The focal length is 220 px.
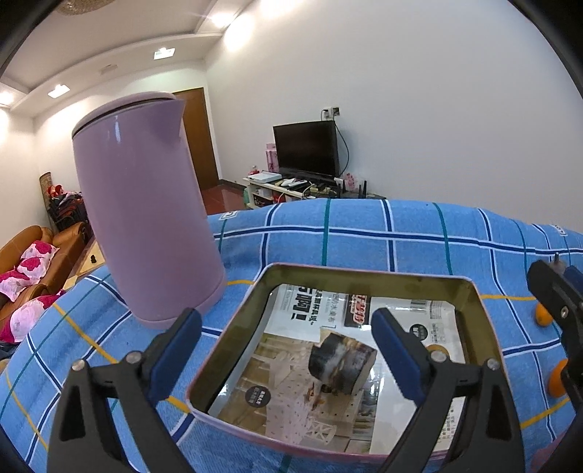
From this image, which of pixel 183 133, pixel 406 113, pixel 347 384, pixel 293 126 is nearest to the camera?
pixel 347 384

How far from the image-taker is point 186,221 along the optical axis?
19.8cm

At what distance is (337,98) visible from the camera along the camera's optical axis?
1.395 meters

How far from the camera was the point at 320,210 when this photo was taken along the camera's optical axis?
0.290 meters

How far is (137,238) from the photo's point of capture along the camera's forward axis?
165 millimetres

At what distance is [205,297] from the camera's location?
0.744 feet

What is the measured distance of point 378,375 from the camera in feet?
0.468

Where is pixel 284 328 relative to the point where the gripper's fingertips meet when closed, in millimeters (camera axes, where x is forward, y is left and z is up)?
(68, 1, -39)

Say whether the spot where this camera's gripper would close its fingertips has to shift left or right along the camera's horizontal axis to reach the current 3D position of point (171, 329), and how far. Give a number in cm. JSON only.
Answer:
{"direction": "left", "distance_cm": 5.0}

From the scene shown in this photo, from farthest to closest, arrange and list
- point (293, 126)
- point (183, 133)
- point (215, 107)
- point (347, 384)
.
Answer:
point (215, 107), point (293, 126), point (183, 133), point (347, 384)

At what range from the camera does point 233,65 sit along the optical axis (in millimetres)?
2294

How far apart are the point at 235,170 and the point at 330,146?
229.0 cm

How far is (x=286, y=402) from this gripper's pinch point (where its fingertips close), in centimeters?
7.9

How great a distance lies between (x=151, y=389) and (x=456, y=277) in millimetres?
228

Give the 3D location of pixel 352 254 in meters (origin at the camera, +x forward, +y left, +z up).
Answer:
(0.249, -0.077, -0.006)

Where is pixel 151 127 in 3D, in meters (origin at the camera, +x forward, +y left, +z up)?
(0.138, 0.109, 0.099)

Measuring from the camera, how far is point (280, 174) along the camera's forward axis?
6.965ft

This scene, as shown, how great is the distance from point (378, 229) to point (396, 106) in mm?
1330

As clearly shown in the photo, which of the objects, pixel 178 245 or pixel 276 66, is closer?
pixel 178 245

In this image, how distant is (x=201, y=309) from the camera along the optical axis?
0.223 m

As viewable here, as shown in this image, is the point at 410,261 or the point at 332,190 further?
the point at 332,190

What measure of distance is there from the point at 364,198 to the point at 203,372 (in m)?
1.464

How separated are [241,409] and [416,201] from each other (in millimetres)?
316

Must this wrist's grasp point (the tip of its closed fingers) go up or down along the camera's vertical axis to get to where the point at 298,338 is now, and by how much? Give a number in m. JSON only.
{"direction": "down", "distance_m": 0.045}

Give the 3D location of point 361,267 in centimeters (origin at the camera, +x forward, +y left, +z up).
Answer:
(24.1, -8.5, -2.0)

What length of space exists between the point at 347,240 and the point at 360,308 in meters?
0.088

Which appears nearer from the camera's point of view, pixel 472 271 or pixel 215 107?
pixel 472 271
